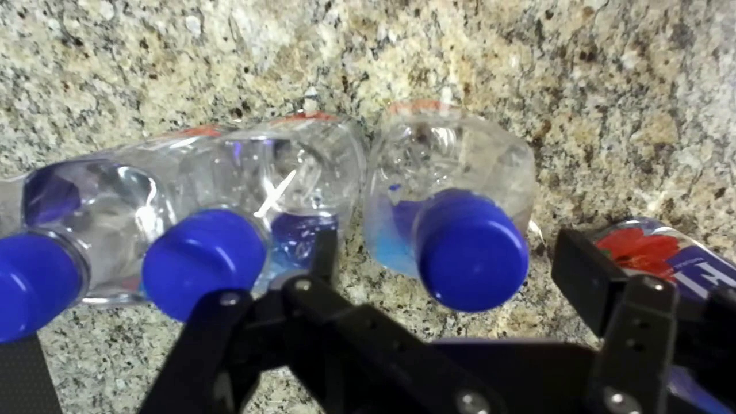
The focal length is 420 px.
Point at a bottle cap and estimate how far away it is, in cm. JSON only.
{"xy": [39, 273], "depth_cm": 12.2}
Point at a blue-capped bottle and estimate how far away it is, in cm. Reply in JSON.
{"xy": [471, 252], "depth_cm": 11.1}
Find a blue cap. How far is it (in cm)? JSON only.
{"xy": [205, 257], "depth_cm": 12.3}
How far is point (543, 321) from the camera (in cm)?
31.8
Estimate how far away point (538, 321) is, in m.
0.318
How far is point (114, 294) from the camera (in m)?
0.152
